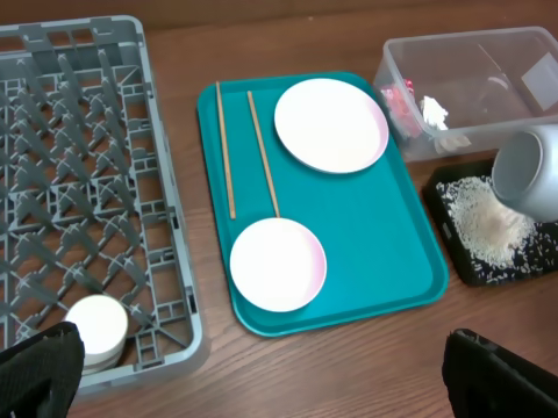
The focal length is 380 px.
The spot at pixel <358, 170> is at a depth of 23.6 inches.
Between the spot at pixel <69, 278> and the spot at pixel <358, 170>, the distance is 17.1 inches.
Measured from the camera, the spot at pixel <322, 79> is 25.3 inches away.
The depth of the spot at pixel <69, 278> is 17.6 inches.
